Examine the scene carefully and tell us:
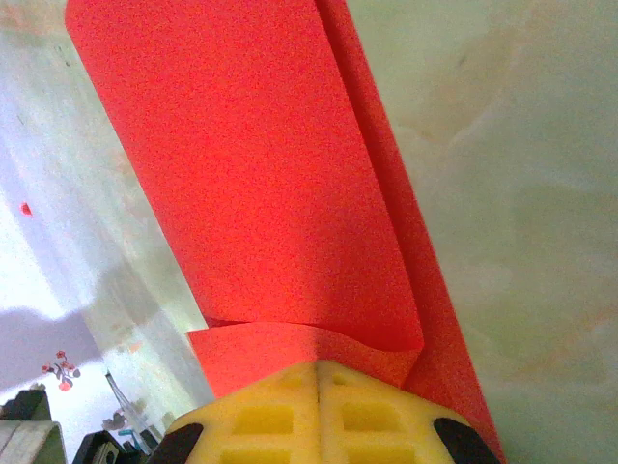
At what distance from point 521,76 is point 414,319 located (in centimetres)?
4.1

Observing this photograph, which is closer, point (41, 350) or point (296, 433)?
point (296, 433)

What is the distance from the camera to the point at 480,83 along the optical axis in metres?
0.04

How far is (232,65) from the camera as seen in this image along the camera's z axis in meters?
0.07

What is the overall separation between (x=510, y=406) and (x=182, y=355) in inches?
6.93

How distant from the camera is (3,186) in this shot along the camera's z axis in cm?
58.9

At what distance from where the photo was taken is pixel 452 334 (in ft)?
0.20

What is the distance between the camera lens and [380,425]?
0.07 m

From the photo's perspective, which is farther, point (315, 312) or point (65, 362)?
point (65, 362)

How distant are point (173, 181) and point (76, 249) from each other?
283mm

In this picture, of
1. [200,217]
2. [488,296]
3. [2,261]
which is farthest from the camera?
[2,261]

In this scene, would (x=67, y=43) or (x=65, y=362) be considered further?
(x=65, y=362)

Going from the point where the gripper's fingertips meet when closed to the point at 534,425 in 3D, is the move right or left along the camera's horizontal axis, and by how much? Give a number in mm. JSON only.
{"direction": "right", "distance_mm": 32}

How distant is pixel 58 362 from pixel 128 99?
689 mm

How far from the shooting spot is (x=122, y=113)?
122 millimetres

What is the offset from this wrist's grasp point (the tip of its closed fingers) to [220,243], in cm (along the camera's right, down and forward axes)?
(-2.8, -3.3, 1.5)

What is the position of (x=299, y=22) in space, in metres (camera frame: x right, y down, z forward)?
(-0.002, -0.033, 0.059)

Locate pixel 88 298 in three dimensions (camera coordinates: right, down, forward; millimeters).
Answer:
(-250, 73, 417)

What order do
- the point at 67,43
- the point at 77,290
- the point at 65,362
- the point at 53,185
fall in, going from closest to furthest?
the point at 67,43 → the point at 53,185 → the point at 77,290 → the point at 65,362

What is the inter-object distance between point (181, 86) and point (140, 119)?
3.1cm

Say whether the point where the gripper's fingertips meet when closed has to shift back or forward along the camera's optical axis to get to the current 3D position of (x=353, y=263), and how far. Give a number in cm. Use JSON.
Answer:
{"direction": "back", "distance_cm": 2.1}

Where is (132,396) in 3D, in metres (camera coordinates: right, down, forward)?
(-0.228, 0.210, 0.476)

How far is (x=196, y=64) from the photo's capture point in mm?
83

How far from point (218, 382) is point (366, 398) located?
0.303 ft

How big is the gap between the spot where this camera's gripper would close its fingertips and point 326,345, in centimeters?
1.2

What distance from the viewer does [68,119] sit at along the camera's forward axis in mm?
187

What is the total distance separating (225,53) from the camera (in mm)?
75
